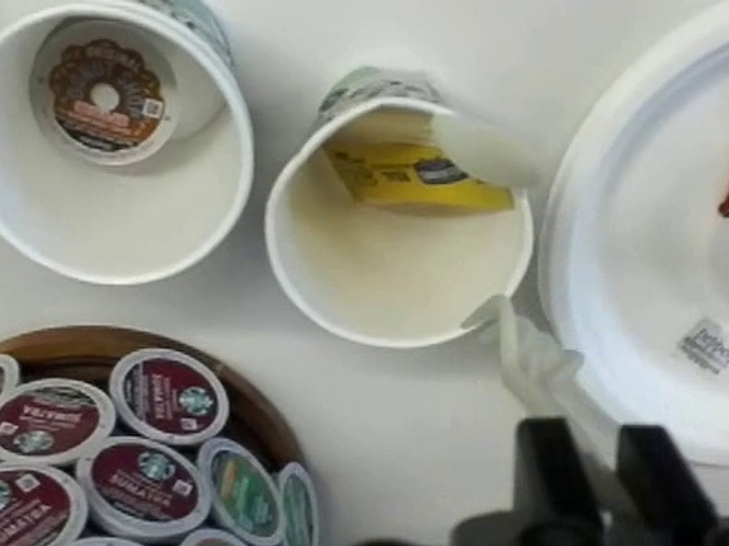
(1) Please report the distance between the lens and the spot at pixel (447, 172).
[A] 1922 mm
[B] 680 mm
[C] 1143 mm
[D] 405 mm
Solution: D
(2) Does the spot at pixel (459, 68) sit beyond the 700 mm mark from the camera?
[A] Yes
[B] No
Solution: B
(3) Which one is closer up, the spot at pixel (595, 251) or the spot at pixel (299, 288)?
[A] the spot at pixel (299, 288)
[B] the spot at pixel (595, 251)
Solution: A
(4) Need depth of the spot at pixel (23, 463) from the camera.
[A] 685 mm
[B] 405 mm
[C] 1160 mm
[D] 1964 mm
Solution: B
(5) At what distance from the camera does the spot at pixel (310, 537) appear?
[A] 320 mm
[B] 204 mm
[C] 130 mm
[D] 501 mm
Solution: D
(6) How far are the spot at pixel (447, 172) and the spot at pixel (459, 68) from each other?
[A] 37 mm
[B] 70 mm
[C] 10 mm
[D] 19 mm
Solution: B
